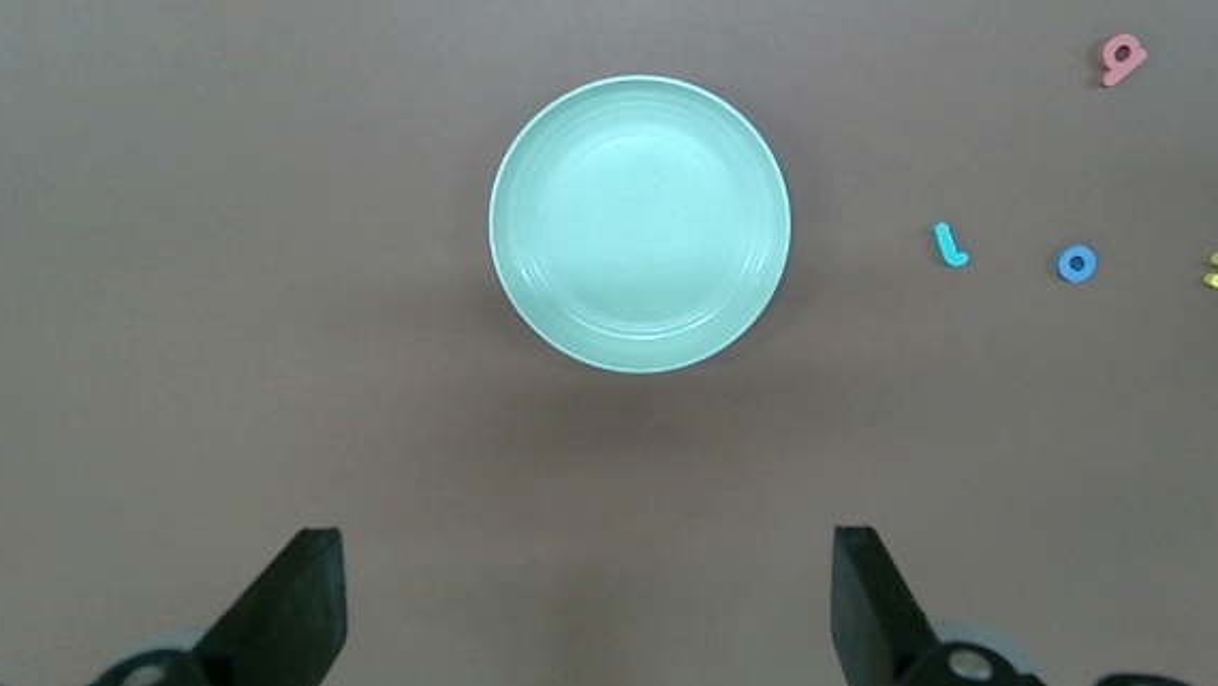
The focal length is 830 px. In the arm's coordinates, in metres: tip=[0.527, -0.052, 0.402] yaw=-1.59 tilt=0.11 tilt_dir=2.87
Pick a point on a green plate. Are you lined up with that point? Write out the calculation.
Green plate: at (639, 206)
Spot straight below the gripper: (644, 207)
Offset right in the image: about -0.004 m
Offset up in the image: about 0.001 m
Image right, in the arm's axes = (cos(yaw), sin(yaw)) = (cos(-1.59), sin(-1.59)) = (-0.019, -1.000)
Image up, in the arm's axes = (-sin(yaw), cos(yaw)) = (1.000, -0.019)
Move = offset right * image right + offset up * image up = -0.004 * (-0.019, -1.000) + 0.001 * (1.000, -0.019) = (0.001, 0.004) m
New position = tip + move = (0.527, -0.052) + (0.001, 0.004) = (0.528, -0.048) m
Length of the move = sqrt(0.001^2 + 0.004^2) = 0.004 m
Lined up (within 0.02 m)? 0.004 < 0.02, so yes
